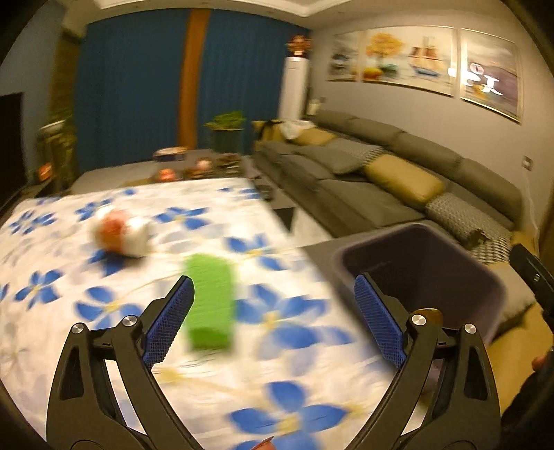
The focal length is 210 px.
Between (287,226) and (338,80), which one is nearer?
(287,226)

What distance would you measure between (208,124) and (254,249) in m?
1.165

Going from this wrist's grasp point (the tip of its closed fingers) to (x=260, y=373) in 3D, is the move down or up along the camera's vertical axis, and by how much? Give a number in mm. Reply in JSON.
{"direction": "down", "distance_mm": 107}

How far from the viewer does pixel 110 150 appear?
232.1cm

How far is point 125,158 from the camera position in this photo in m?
2.506

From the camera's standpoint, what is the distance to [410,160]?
5.029 feet

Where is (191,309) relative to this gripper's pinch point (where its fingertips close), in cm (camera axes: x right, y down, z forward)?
(-7.7, 4.8, 4.3)

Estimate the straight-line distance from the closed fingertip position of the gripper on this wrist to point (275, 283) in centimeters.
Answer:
14.0

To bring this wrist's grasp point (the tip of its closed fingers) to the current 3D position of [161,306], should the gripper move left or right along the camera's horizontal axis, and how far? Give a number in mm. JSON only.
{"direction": "left", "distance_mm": 48}

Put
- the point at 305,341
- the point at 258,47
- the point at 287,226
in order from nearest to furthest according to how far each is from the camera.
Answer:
the point at 305,341, the point at 287,226, the point at 258,47

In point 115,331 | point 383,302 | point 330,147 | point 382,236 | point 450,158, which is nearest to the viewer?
point 115,331

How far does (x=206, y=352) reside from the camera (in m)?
0.168

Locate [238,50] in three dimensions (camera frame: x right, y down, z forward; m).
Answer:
(-0.543, -2.565, 2.389)

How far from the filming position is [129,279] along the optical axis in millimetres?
222

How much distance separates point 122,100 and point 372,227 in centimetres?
337.3

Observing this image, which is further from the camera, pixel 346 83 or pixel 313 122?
pixel 313 122

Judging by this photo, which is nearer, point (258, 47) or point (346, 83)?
point (346, 83)

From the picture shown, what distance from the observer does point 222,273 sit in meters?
0.234

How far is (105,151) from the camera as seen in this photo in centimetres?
228.0

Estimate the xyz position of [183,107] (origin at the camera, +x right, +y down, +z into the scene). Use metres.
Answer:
(-1.321, -1.641, 2.542)

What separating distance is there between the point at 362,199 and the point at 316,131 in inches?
55.71

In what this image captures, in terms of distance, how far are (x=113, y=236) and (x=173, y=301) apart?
0.223m

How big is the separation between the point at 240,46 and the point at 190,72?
853mm

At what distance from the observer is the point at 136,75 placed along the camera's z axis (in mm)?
1956

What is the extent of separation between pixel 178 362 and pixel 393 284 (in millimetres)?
380

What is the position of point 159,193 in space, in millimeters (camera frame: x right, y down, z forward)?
(-270, -63, 439)

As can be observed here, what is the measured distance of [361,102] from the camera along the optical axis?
213.0 centimetres
